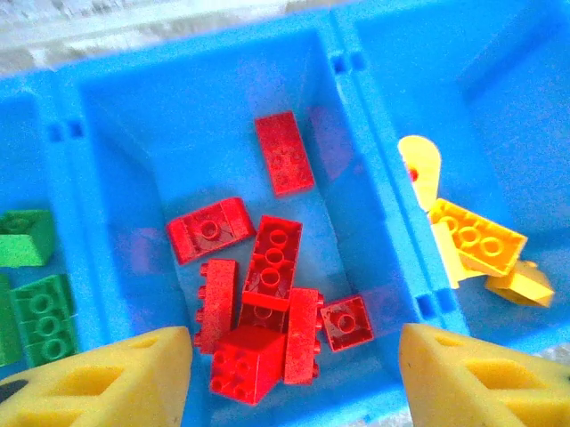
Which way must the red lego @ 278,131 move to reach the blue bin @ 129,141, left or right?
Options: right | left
left
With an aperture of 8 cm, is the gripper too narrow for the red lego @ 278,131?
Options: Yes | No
No
